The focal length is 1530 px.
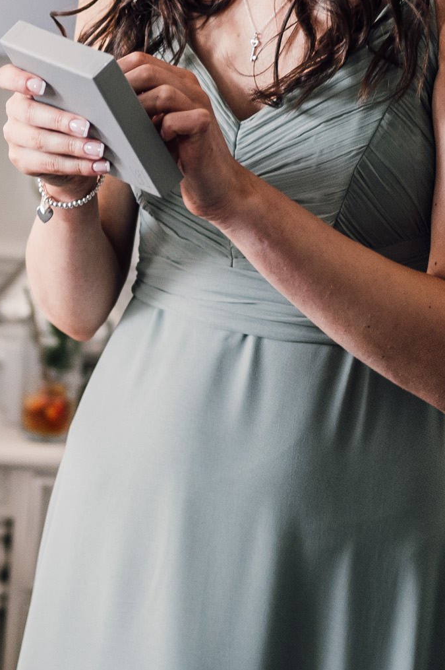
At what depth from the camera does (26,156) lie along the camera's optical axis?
37.9 inches

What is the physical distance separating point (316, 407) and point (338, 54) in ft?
0.81

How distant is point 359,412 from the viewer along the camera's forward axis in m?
1.08

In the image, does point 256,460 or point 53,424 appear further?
point 53,424

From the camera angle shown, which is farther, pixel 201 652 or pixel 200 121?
pixel 201 652

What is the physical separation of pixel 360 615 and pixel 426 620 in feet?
0.16

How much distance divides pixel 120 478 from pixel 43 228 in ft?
0.65

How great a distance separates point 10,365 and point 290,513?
48.0 inches

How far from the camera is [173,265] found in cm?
115

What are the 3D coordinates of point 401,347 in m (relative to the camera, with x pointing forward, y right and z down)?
(0.99, 0.12, 0.01)

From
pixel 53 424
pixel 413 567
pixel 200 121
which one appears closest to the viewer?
pixel 200 121

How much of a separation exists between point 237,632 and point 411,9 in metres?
0.45

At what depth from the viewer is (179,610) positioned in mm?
1084

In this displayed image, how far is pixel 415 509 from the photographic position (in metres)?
1.08

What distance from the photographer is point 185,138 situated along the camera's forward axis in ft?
3.01

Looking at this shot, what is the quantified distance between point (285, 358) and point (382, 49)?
0.74 feet

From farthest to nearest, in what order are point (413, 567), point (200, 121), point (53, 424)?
point (53, 424), point (413, 567), point (200, 121)

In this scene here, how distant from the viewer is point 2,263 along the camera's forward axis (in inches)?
97.6

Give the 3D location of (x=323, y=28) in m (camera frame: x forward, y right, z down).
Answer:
(1.07, 0.07, -0.22)

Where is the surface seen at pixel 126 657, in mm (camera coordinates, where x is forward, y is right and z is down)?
(1112, -69, 233)

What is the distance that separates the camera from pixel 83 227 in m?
1.14

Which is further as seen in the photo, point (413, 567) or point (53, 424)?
point (53, 424)

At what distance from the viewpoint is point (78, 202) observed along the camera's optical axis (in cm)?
109
